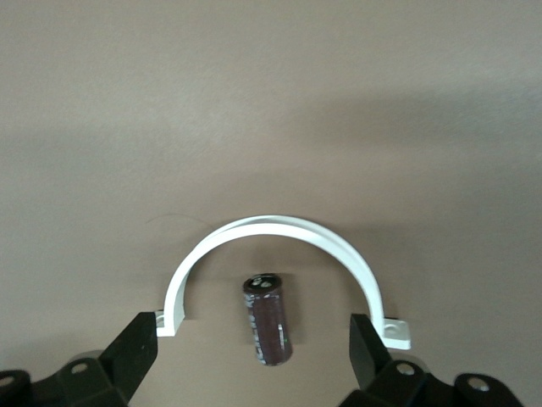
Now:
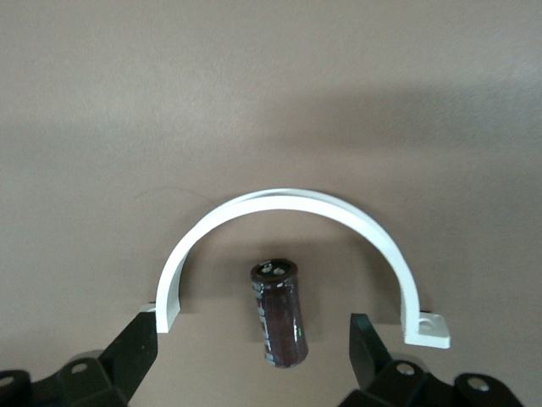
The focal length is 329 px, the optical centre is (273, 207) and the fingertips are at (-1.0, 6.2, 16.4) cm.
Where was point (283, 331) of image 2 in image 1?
[271, 334]
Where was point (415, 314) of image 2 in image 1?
[380, 320]
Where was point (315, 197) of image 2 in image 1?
[298, 224]
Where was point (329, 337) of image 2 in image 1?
[310, 341]
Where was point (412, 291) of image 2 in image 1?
[377, 301]
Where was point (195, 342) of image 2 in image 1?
[197, 344]
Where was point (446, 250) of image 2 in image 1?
[409, 266]
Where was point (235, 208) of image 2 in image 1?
[230, 232]
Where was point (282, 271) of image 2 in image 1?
[269, 284]
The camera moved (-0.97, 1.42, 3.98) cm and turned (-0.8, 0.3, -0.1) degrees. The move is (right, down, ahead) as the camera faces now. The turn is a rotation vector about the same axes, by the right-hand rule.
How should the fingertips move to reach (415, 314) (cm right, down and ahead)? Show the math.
In image 1: (380, 320)
Lens distortion: small
Without the rotation = (380, 320) rotated by (0.8, -0.3, 0.1) degrees = (377, 315)
Parallax in x = 377 - 415 = -38 px
Pixels from centre = 377 - 273 = 104 px
Depth = (focal length * move right - pixels from centre * move ahead) / parallax = (329 * (-0.97) - 104 * 3.98) / (-38) = (-319.13 - 413.92) / (-38) = -733.05 / (-38) = 19.3 cm
Right of the camera = (x - centre x) * depth / focal length = (415 - 273) * 19.3 / 329 = 8.3 cm
Down from the camera = (y - centre y) * depth / focal length = (314 - 207) * 19.3 / 329 = 6.3 cm
From the fingertips = (right, down, depth) - fingertips = (8.3, 6.3, 19.3) - (-1.0, 6.2, 16.4) = (9.3, 0.1, 2.9) cm
Between the fingers? no
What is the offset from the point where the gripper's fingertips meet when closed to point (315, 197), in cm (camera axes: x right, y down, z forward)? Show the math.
In image 1: (298, 224)
Lens distortion: small
Without the rotation = (298, 224) rotated by (0.8, -0.3, 0.1) degrees = (296, 219)
Parallax in y = 219 - 197 = 22 px
Pixels from centre = 219 - 207 = 12 px
Depth = (focal length * move down - pixels from centre * move ahead) / parallax = (329 * 1.42 - 12 * 3.98) / 22 = (467.18 - 47.76) / 22 = 419.42 / 22 = 19.1 cm
Right of the camera = (x - centre x) * depth / focal length = (315 - 273) * 19.1 / 329 = 2.4 cm
Down from the camera = (y - centre y) * depth / focal length = (197 - 207) * 19.1 / 329 = -0.6 cm
From the fingertips = (right, down, depth) - fingertips = (2.4, -0.6, 19.1) - (-1.0, 6.2, 16.4) = (3.4, -6.8, 2.7) cm
Between the fingers? no
